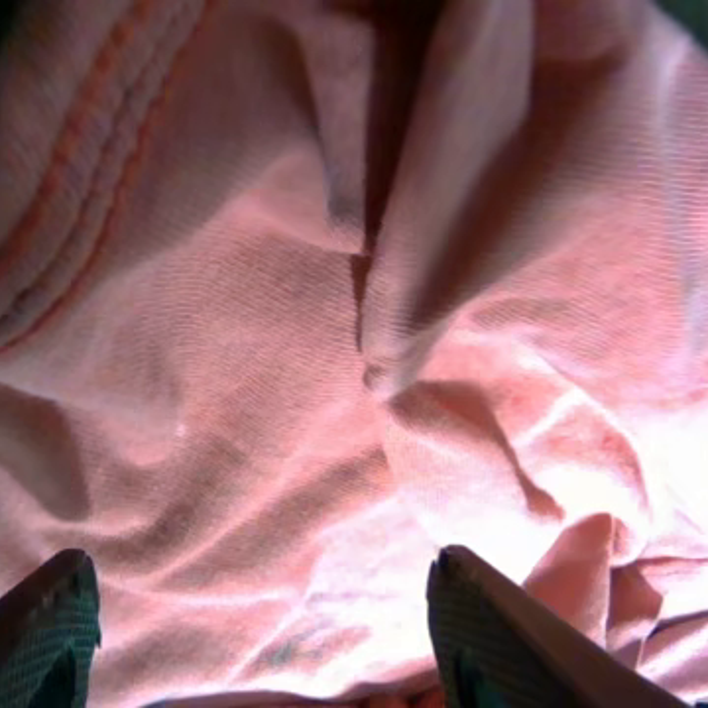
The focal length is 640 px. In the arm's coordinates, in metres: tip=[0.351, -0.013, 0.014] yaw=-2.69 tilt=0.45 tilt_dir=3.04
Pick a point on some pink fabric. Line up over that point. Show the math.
Pink fabric: at (370, 282)
Going straight down, the gripper lands at: (208, 473)
Error right in the picture ~ 0.025 m
Error up in the picture ~ 0.037 m
Picture right, in the arm's axes = (cos(yaw), sin(yaw)) = (cos(-2.69), sin(-2.69)) = (-0.900, -0.436)
Picture up, in the arm's axes = (-sin(yaw), cos(yaw)) = (0.436, -0.900)
Move = error right * picture right + error up * picture up = 0.025 * (-0.900, -0.436) + 0.037 * (0.436, -0.900) = (-0.006, -0.044) m
New position = tip + move = (0.351, -0.013) + (-0.006, -0.044) = (0.345, -0.057) m
Distance to move = sqrt((-0.006)**2 + (-0.044)**2) = 0.044 m
Lined up before the move (within 0.02 m)? 0.044 >= 0.02, so no
